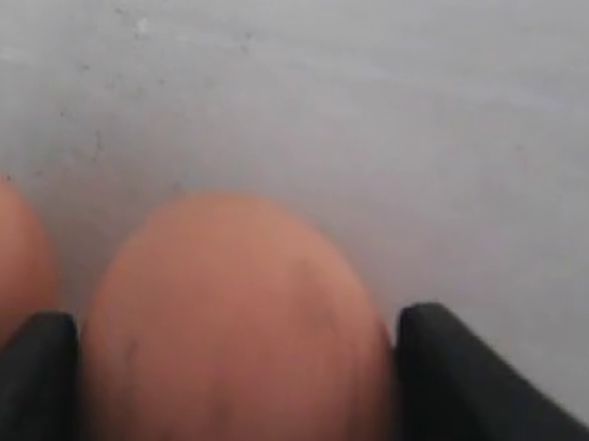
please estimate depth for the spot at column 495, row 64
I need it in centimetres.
12.9 cm.
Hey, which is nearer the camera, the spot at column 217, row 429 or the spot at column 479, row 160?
The spot at column 217, row 429.
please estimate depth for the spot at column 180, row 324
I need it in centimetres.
9.9 cm.
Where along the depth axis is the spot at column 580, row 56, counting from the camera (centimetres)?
12.5 cm.
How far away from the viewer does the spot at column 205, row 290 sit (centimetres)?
10.0 cm.
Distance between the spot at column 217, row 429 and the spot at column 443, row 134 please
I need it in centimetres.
5.9 cm.
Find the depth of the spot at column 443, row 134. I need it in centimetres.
13.2 cm.
